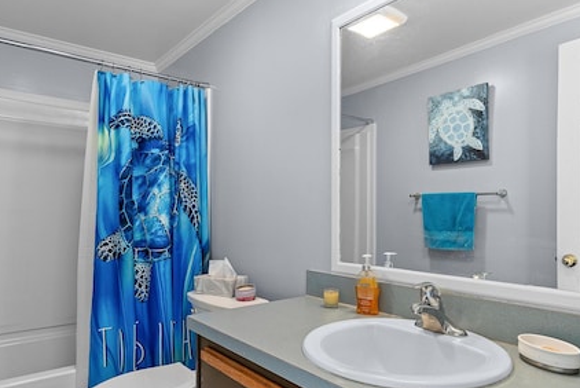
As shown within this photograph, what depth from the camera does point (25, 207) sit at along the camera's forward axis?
246cm

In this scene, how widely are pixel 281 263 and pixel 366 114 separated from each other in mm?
783

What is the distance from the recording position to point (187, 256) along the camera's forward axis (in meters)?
2.15

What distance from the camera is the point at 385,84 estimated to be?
4.77 ft

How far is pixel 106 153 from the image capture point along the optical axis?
6.32ft

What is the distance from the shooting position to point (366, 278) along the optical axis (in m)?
1.36

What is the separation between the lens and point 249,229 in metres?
2.05

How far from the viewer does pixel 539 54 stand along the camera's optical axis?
1096mm

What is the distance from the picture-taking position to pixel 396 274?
1362 millimetres

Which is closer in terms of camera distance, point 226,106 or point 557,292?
point 557,292

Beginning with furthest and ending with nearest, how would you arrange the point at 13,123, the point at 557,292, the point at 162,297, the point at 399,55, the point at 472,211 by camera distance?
the point at 13,123, the point at 162,297, the point at 399,55, the point at 472,211, the point at 557,292

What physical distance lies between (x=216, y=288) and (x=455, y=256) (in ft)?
3.81

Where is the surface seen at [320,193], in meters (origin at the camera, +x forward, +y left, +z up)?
(1.67, -0.13, 0.00)

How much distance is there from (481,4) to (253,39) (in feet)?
3.79

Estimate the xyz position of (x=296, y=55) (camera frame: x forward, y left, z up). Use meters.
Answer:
(1.81, -0.02, 0.62)

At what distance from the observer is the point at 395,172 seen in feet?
4.63

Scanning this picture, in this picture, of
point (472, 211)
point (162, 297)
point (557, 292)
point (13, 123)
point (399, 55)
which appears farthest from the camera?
point (13, 123)

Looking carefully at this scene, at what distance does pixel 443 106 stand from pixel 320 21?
27.4 inches

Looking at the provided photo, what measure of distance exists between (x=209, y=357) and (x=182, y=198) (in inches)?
44.9

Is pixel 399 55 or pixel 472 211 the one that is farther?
pixel 399 55

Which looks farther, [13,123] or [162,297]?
[13,123]

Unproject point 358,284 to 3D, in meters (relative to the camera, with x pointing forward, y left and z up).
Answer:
(1.38, -0.24, -0.32)

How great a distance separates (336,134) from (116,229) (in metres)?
1.17
